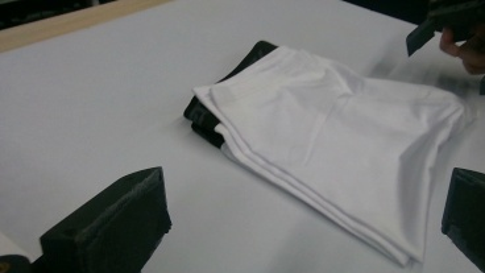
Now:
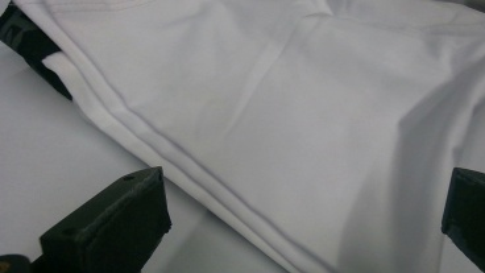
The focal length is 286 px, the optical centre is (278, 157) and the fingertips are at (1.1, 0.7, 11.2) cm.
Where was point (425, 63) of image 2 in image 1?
[411, 122]
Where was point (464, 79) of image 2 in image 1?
[434, 132]
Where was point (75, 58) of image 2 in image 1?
[228, 126]
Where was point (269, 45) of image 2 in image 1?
[319, 115]
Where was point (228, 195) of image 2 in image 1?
[314, 195]
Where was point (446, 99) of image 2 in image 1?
[425, 143]
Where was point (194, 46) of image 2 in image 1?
[278, 117]
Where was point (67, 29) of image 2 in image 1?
[222, 111]
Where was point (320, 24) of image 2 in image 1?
[348, 101]
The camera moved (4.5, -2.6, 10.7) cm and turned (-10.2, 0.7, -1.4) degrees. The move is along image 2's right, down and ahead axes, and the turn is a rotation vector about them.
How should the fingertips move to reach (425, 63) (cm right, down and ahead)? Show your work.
In image 1: (411, 122)
Lens distortion: small, but there's too little parallax to triangulate reliably
Estimated depth ≈ 17.0 cm
Right of the camera = (x - centre x) · depth / focal length = (425 - 278) · 17.0 / 286 = 8.7 cm
Down from the camera = (y - centre y) · depth / focal length = (63 - 157) · 17.0 / 286 = -5.6 cm
From the fingertips = (right, down, depth) - fingertips = (8.7, -5.6, 17.0) - (1.1, 0.7, 11.2) = (7.6, -6.3, 5.8) cm
Between the fingers? no
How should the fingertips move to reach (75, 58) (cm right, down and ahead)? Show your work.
In image 1: (228, 126)
Lens distortion: small
Corrected for the turn = (228, 126) rotated by (10.2, -0.7, 1.4) degrees = (224, 71)
Shift in x = 224 - 75 = 149 px
Pixels from centre = 224 - 278 = -54 px
Depth = (focal length · move right - pixels from centre · move ahead) / shift = (286 · 4.5 - (-54) · 10.7) / 149 = (1287 - (-577.8)) / 149 = 1864.8 / 149 = 12.5 cm
Right of the camera = (x - centre x) · depth / focal length = (75 - 278) · 12.5 / 286 = -8.9 cm
Down from the camera = (y - centre y) · depth / focal length = (58 - 157) · 12.5 / 286 = -4.3 cm
From the fingertips = (right, down, depth) - fingertips = (-8.9, -4.3, 12.5) - (1.1, 0.7, 11.2) = (-10.0, -5.0, 1.3) cm
Between the fingers? no
